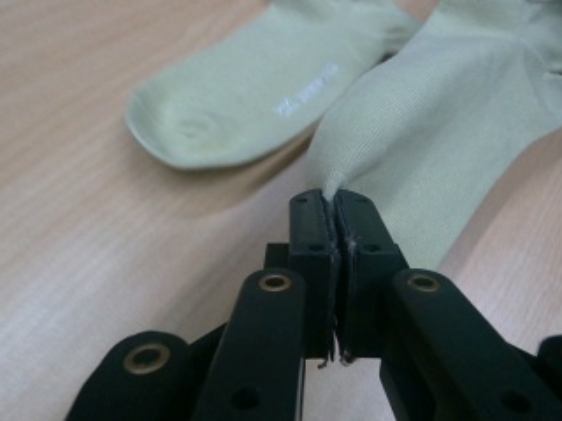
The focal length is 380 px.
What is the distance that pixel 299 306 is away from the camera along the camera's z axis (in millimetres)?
68

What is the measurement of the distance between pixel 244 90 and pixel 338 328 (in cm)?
14.8

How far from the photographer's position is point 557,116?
6.86 inches

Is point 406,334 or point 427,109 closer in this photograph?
point 406,334

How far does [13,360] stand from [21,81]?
0.13m

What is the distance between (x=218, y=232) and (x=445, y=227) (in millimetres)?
92

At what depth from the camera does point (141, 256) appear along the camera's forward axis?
15.4 centimetres

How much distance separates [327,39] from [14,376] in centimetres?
21.8

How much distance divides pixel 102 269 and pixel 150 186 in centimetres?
4.0

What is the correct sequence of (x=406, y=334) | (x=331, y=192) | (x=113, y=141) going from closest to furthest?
(x=406, y=334)
(x=331, y=192)
(x=113, y=141)

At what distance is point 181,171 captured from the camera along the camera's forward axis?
174 mm

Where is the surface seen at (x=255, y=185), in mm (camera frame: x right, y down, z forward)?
(-11, -12, 174)

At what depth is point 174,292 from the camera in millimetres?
149

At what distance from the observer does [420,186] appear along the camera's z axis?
0.14 meters

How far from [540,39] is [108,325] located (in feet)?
0.72

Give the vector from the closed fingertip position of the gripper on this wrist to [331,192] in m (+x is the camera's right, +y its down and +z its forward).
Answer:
(0.003, -0.013, 0.007)

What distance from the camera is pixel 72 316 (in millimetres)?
141

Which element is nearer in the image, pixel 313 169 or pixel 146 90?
pixel 313 169

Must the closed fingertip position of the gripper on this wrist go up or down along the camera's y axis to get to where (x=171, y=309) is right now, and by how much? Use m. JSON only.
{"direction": "down", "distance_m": 0.030}

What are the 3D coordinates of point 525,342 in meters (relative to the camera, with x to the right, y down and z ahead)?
(0.100, 0.054, 0.152)

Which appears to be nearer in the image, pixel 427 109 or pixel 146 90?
pixel 427 109

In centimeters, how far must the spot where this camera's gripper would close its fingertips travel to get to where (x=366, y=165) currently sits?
2.8

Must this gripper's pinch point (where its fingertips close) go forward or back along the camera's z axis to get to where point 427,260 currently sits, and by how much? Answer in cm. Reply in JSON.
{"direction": "forward", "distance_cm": 2.9}

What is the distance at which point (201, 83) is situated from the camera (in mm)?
199

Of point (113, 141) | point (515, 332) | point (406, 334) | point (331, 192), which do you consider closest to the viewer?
point (406, 334)

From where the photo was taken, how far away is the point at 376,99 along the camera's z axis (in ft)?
0.41

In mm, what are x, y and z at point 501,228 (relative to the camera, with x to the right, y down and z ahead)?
(104, 9, 176)
